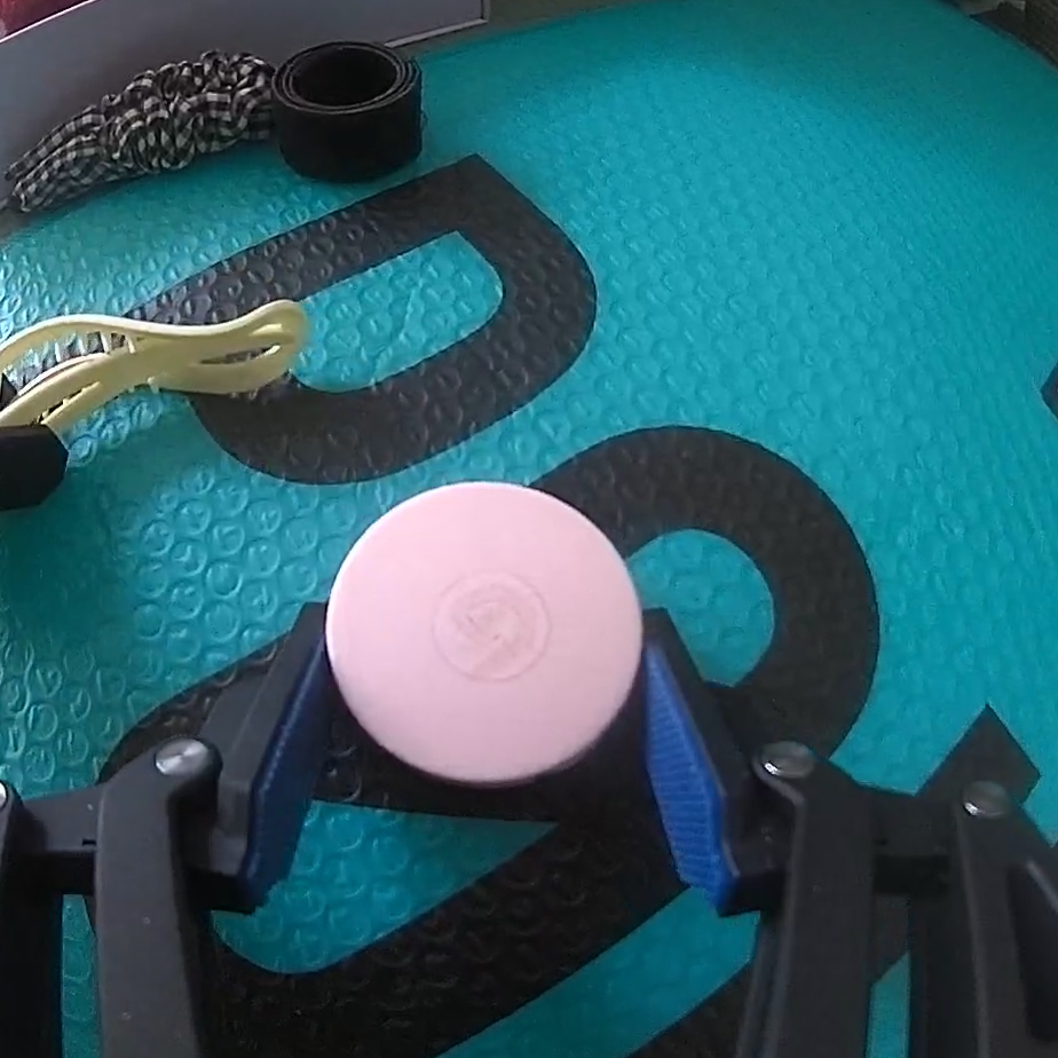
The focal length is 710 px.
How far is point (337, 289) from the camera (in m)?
0.174
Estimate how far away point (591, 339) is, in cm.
16.8
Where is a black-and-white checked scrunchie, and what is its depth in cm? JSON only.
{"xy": [171, 117], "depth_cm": 18.0}
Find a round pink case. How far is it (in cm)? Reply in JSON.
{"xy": [482, 613], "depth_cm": 11.0}
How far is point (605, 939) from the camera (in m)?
0.100
